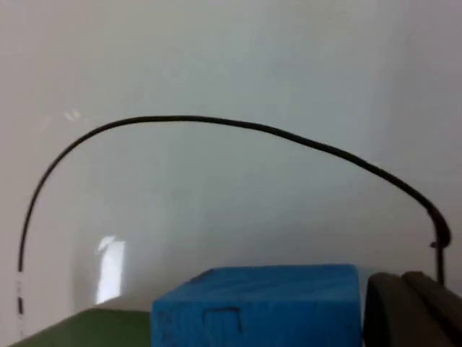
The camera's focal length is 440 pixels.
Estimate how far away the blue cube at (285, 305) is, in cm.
10.2
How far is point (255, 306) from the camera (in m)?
0.098
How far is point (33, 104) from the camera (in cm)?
18.2
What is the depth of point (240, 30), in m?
0.158
